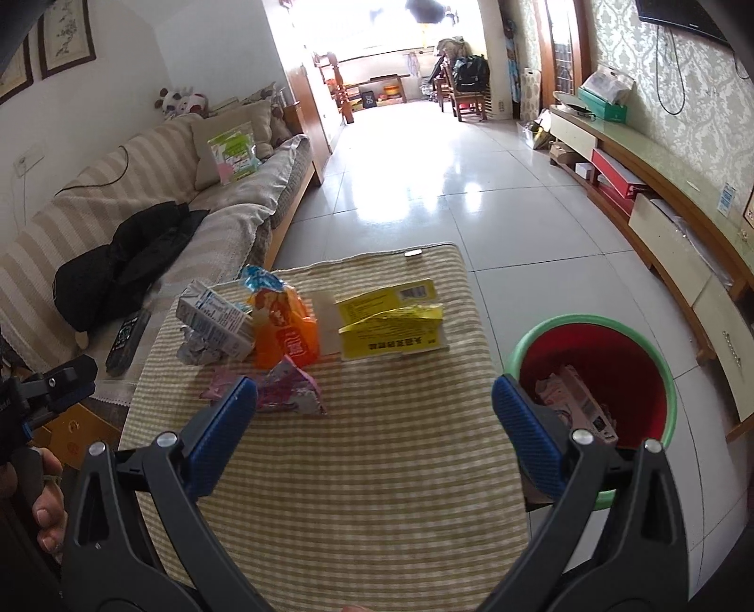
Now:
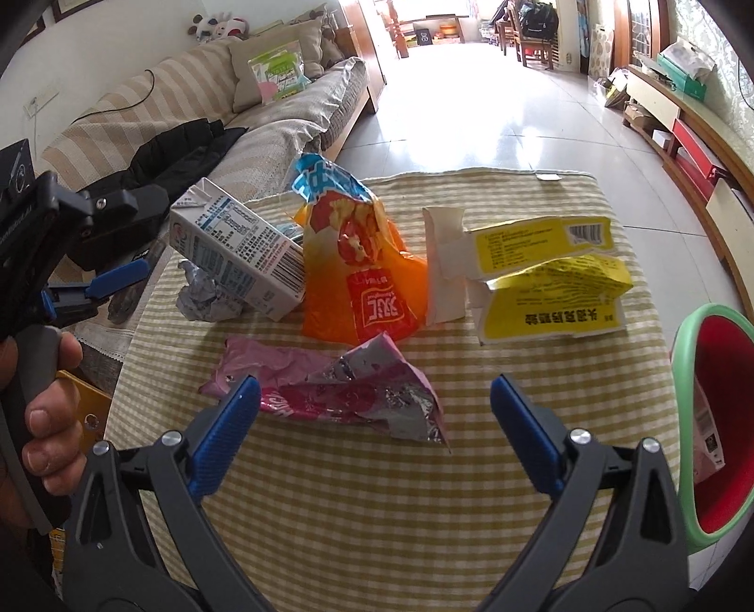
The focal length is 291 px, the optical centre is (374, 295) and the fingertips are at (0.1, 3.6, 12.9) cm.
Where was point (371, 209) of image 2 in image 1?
[286, 295]
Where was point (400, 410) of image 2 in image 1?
[302, 397]
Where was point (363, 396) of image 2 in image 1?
[286, 393]
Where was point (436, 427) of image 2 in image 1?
[320, 404]
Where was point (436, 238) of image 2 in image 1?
[319, 309]
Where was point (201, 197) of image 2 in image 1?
[195, 290]
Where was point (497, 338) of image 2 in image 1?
[352, 358]
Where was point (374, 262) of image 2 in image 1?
[289, 324]
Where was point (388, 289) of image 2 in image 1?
[297, 337]
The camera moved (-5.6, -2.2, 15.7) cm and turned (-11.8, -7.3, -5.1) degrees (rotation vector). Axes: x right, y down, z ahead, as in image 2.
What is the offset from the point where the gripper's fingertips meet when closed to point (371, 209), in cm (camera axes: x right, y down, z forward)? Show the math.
In image 1: (286, 295)
Lens distortion: too large to triangulate
Depth ≈ 17.8 cm
Right of the camera ≈ -0.2 cm
Down from the camera ≈ -5.5 cm
From the fingertips = (right, down, depth) − fingertips = (-0.2, -5.5, 17.8) − (0.1, 3.6, 12.9) = (-0.3, -9.1, 4.9) cm
Would closing now pinch that exact spot? no
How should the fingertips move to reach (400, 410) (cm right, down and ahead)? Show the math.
In image 1: (302, 397)
Lens distortion: small
With the camera's turn undone = (302, 397) rotated by (11.8, 7.3, 5.1) degrees = (337, 327)
Shift in y = 327 − 410 = -83 px
Pixels from centre = 327 − 295 = 32 px
Depth = (focal length × move down − pixels from centre × move ahead) / shift = (291 × (-2.2) − 32 × 15.7) / (-83) = (-640.2 − 502.4) / (-83) = -1142.6 / (-83) = 13.8 cm
Right of the camera ≈ 1.3 cm
Down from the camera ≈ 5.8 cm
From the fingertips = (right, down, depth) − fingertips = (1.3, 5.8, 13.8) − (0.1, 3.6, 12.9) = (1.2, 2.2, 0.9) cm
Would closing now pinch that exact spot? no
